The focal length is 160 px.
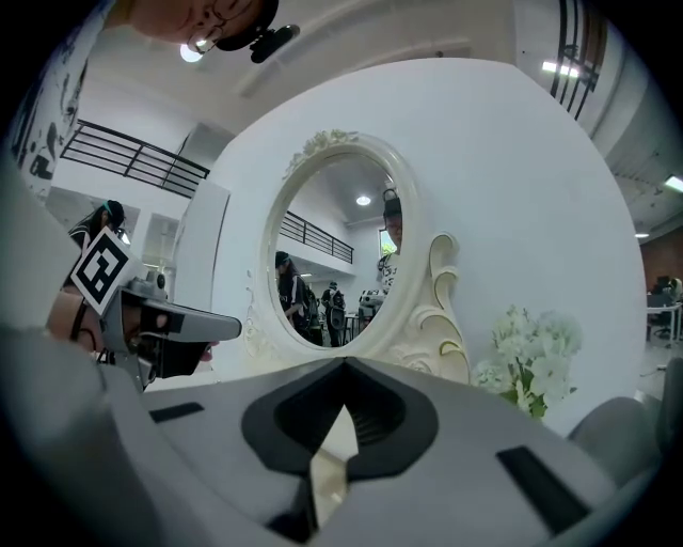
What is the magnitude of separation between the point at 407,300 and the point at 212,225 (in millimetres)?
1252

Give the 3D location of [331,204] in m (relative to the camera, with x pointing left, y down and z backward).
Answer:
(0.036, -0.198, -0.428)

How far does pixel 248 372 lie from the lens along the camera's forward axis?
0.49 meters

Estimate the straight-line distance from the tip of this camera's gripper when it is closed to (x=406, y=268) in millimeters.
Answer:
201

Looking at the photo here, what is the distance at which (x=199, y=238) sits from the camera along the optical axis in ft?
2.74

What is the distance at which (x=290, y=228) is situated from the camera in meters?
0.50

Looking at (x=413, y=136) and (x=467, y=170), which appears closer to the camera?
(x=467, y=170)

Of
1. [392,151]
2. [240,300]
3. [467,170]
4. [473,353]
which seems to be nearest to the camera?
[473,353]

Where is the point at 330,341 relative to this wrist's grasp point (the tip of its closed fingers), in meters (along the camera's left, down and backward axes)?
(0.025, 0.098, -0.245)

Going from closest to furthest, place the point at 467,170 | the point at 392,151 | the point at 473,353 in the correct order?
1. the point at 473,353
2. the point at 467,170
3. the point at 392,151

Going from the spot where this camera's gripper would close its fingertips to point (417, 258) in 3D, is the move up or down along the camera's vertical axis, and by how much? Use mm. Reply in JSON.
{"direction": "up", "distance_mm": 82}

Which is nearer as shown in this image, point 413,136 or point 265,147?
point 413,136

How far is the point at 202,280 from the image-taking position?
2.747 feet

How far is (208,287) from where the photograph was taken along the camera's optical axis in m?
0.86

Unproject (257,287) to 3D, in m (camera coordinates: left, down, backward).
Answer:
(0.279, 0.040, -0.482)

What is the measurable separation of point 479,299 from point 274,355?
507 millimetres

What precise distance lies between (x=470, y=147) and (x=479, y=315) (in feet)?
1.13

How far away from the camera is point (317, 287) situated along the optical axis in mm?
404

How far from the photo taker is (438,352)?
0.723ft

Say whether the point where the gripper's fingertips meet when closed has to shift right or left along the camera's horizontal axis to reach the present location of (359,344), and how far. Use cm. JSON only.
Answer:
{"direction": "right", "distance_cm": 3.4}

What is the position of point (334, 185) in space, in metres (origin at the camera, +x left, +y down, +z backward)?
(0.028, -0.258, -0.427)

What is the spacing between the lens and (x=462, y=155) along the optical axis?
0.25 metres

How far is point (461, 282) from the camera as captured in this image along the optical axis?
0.746 feet

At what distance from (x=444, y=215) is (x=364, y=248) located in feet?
0.58

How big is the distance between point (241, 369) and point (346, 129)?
92.1 cm

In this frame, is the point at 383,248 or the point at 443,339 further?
the point at 383,248

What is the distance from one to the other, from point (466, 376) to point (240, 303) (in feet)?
2.35
